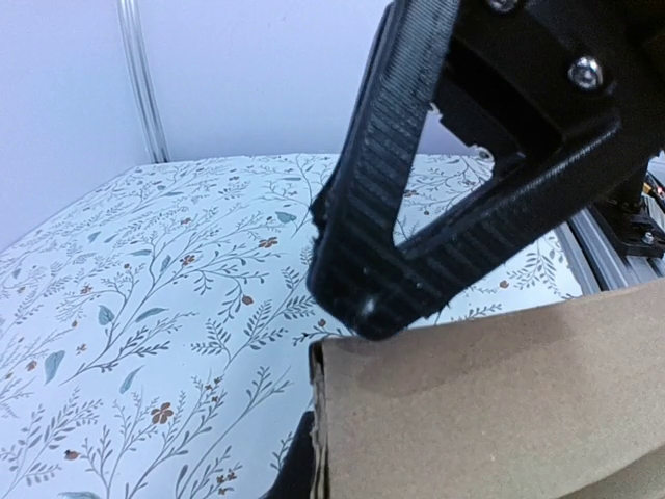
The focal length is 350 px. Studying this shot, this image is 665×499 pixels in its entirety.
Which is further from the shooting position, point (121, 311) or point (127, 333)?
point (121, 311)

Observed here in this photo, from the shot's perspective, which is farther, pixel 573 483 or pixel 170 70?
pixel 170 70

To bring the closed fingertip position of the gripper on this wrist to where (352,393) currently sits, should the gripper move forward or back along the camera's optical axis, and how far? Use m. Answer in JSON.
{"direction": "back", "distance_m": 0.017}

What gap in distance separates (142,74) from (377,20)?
0.482 m

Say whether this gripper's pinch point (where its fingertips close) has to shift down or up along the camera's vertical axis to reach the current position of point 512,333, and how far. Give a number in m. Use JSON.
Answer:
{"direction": "up", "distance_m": 0.029}

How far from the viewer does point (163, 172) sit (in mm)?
575

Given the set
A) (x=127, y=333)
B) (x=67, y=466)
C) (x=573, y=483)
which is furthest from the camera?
(x=127, y=333)

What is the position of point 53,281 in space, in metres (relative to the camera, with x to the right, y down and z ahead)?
(-0.292, 0.039, 0.296)

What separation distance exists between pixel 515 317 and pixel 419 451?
4.9 centimetres

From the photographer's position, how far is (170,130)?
0.675 m

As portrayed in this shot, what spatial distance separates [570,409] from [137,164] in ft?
2.578

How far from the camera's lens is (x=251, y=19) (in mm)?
508

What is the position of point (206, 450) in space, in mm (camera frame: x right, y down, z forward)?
(-60, 100, 145)

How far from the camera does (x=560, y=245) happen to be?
25.5 cm

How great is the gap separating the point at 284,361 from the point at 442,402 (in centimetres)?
13.6

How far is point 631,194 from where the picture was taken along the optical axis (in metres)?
0.261

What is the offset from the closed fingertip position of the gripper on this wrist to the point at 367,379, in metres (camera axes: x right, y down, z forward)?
(0.009, -0.021, -0.014)

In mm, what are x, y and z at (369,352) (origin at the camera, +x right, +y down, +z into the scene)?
(10, 27, 85)

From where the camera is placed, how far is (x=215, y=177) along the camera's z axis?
0.499m

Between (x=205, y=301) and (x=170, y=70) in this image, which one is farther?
(x=170, y=70)

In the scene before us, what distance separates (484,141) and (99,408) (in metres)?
0.233

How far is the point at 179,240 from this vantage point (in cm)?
33.7

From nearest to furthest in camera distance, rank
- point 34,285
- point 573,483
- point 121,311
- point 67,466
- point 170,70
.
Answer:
point 573,483
point 67,466
point 121,311
point 34,285
point 170,70

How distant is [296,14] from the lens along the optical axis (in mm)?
486

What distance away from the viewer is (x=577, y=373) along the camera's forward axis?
0.072 metres

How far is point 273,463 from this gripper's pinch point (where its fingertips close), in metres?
0.030

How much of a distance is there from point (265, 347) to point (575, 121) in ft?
0.629
